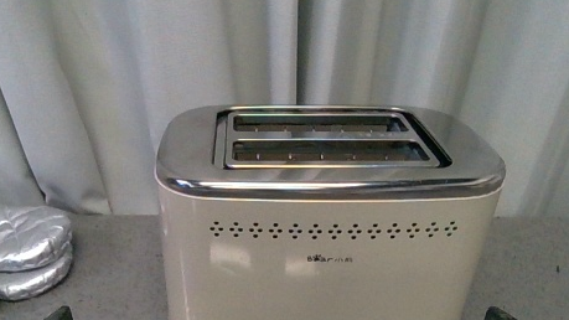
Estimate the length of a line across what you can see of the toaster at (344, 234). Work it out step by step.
True size ≈ 23.0 cm
Opposite edges: (163, 234), (486, 234)
Size in the image = 486 − 163 = 323 px
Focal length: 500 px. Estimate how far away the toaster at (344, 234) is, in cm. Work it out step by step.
Depth = focal length × true size ÷ size in the image = 500 × 23.0 ÷ 323 = 35.6 cm
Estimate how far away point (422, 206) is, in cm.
32.8
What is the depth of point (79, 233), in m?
0.60
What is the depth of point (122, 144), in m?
0.60
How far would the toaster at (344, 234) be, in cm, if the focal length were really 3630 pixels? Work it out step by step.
Depth = focal length × true size ÷ size in the image = 3630 × 23.0 ÷ 323 = 258.5 cm
